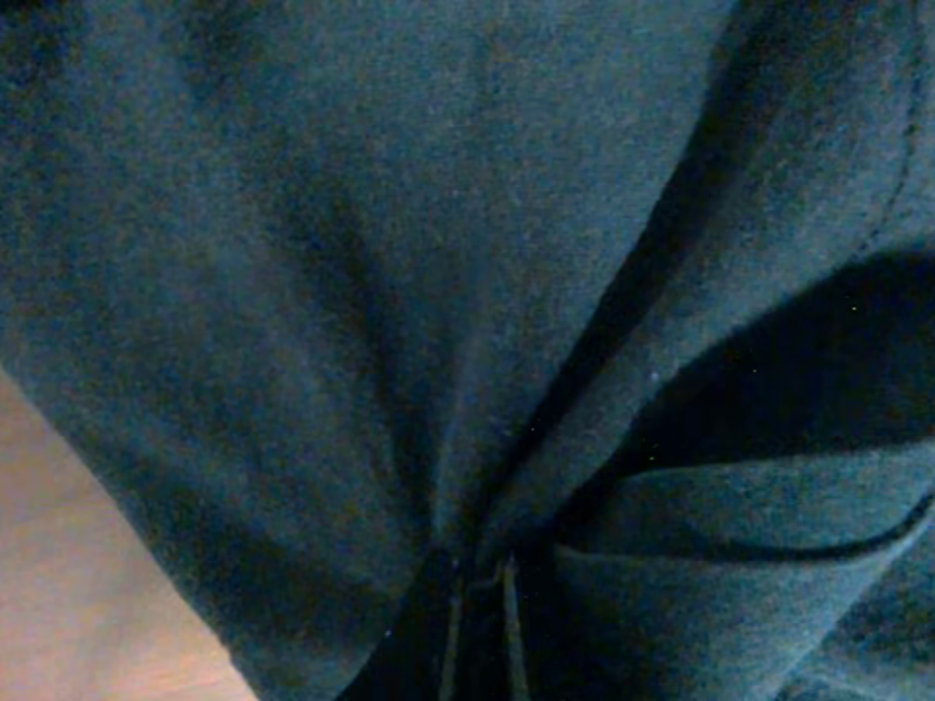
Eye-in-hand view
Relative to the gripper, where exactly is the T-shirt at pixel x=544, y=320: left/right, above/below, ahead/behind? -> Right by 9 mm, up by 37 mm and forward by 12 mm
